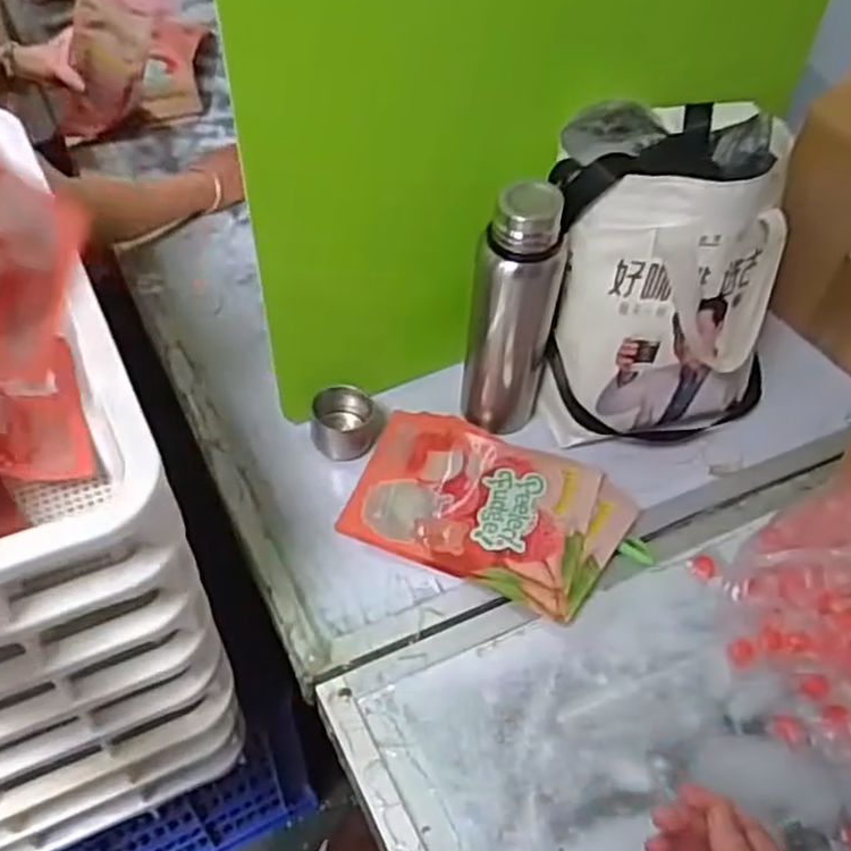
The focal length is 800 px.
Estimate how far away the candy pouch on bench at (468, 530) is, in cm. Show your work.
Opposite edges: (368, 457), (614, 557)
Real span ~ 25.6 cm
Apparent span = sqrt((614 - 368)**2 + (557 - 457)**2) = 266 px
Depth = focal length * real span / apparent span = 800 * 25.6 / 266 = 77.0 cm
